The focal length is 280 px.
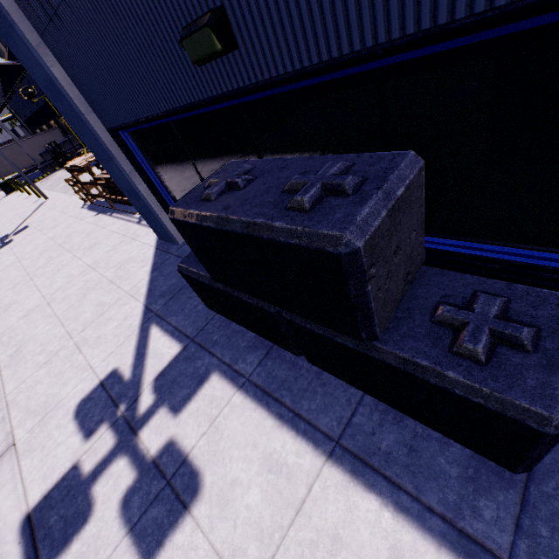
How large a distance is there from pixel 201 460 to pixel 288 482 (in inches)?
38.2

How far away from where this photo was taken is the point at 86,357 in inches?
187

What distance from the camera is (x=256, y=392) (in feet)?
10.5

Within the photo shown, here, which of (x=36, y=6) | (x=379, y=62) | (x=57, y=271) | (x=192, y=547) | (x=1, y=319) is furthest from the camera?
(x=57, y=271)

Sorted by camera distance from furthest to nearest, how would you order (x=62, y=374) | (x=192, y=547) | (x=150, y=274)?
(x=150, y=274)
(x=62, y=374)
(x=192, y=547)

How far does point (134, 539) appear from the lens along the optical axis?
2.58 m

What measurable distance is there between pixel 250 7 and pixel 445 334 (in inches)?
107

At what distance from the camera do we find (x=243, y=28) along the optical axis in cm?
217

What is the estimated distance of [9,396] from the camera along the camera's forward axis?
4.72 m

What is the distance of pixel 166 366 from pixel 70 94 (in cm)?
460

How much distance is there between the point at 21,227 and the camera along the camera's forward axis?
14.1 metres

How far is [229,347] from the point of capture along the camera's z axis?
12.5ft

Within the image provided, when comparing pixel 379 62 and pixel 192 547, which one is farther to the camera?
pixel 192 547

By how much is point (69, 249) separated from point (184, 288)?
21.3 feet

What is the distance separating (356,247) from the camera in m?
1.42

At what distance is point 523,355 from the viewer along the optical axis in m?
1.66

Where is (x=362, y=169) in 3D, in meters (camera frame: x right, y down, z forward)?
(0.54, -0.72, 1.83)

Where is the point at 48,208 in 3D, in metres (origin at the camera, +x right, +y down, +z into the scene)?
(-12.52, -3.86, 15.15)

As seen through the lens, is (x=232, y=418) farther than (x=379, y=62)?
Yes

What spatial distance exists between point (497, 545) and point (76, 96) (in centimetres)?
724

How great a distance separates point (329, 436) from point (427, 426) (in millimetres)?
851

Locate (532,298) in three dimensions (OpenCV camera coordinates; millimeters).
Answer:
(1695, 126, 1873)

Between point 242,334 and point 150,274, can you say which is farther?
point 150,274
